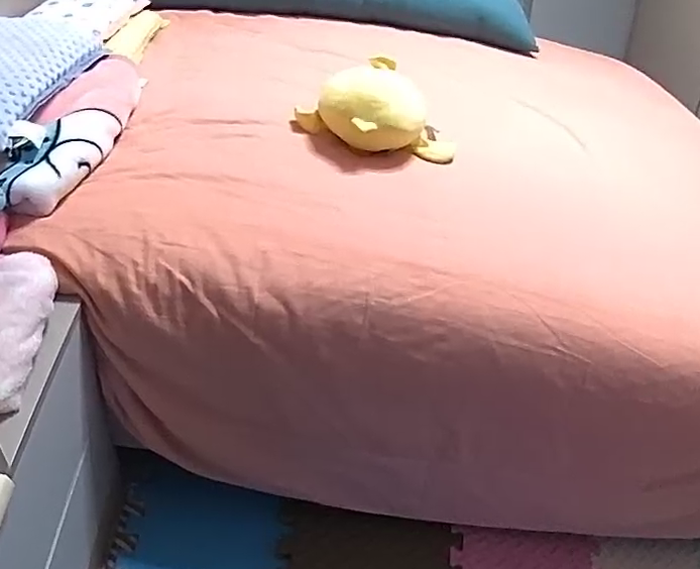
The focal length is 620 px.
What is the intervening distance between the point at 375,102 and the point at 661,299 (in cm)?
53.6

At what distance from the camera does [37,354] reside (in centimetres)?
64.8

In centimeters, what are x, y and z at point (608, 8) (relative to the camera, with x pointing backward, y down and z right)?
(-342.2, -178.4, 172.3)

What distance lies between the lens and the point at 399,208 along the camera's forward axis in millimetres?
915

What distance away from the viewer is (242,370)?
2.584 feet

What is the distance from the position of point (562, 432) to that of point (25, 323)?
2.388 ft

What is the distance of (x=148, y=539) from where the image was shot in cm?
91.3

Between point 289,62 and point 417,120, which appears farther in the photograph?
point 289,62

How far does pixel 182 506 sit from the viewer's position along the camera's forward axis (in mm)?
973

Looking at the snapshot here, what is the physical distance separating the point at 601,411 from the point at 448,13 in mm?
1329

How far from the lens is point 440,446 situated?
2.847 ft

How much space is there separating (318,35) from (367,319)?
3.495ft

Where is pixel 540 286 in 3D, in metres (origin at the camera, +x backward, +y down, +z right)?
(-0.839, -0.009, 0.265)

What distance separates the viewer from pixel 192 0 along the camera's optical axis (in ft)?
5.498

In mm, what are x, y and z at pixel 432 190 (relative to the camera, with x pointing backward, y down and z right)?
(-972, -150, 133)

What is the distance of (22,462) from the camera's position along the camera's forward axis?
56.0cm

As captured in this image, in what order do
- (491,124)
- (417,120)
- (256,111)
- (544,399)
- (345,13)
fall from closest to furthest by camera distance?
(544,399) < (417,120) < (256,111) < (491,124) < (345,13)

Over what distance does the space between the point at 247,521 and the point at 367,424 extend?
31.0 cm

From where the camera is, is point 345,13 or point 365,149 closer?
point 365,149

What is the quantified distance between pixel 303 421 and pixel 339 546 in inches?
10.93

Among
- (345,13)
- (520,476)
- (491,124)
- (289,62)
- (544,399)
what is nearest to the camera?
(544,399)

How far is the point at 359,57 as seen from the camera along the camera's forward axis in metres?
1.460

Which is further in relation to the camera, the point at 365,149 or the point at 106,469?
the point at 365,149
